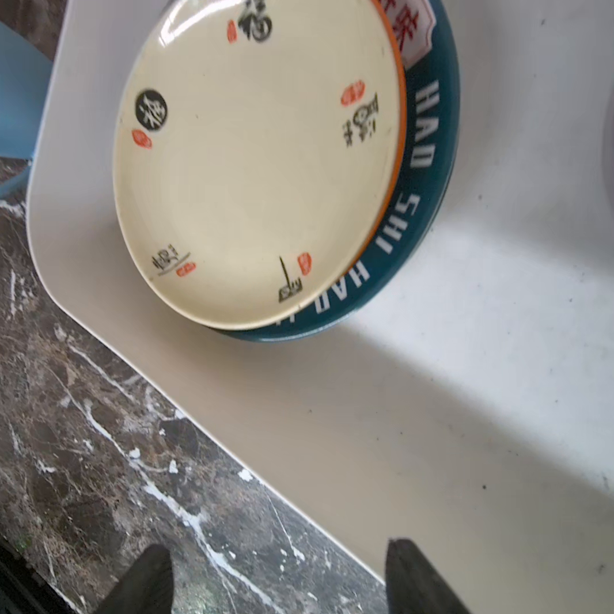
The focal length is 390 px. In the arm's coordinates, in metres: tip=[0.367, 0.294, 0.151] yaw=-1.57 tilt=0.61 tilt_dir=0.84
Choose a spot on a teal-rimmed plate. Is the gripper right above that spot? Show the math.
Teal-rimmed plate: pixel (420, 25)
Where the gripper would land: (389, 424)
Error right in the image ≈ 0.018 m
Error up in the image ≈ 0.166 m
Image right, in the arm's axes = (cos(yaw), sin(yaw)) = (cos(-1.57), sin(-1.57)) = (0.001, -1.000)
Image up, in the arm's axes = (-sin(yaw), cos(yaw)) = (1.000, 0.001)
Move = error right * image right + error up * image up = 0.018 * (0.001, -1.000) + 0.166 * (1.000, 0.001) = (0.166, -0.018) m
New position = tip + move = (0.367, 0.294) + (0.166, -0.018) = (0.533, 0.276) m
Length of the move = sqrt(0.166^2 + (-0.018)^2) = 0.167 m
Lined up (within 0.02 m)? 0.167 >= 0.02, so no
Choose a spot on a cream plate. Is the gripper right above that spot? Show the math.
Cream plate: pixel (259, 133)
Where the gripper would land: (389, 424)
Error right in the image ≈ -0.055 m
Error up in the image ≈ 0.139 m
Image right, in the arm's axes = (cos(yaw), sin(yaw)) = (cos(-1.57), sin(-1.57)) = (0.001, -1.000)
Image up, in the arm's axes = (-sin(yaw), cos(yaw)) = (1.000, 0.001)
Move = error right * image right + error up * image up = -0.055 * (0.001, -1.000) + 0.139 * (1.000, 0.001) = (0.139, 0.055) m
New position = tip + move = (0.367, 0.294) + (0.139, 0.055) = (0.506, 0.349) m
Length of the move = sqrt(0.139^2 + 0.055^2) = 0.149 m
Lined up (within 0.02 m)? 0.149 >= 0.02, so no
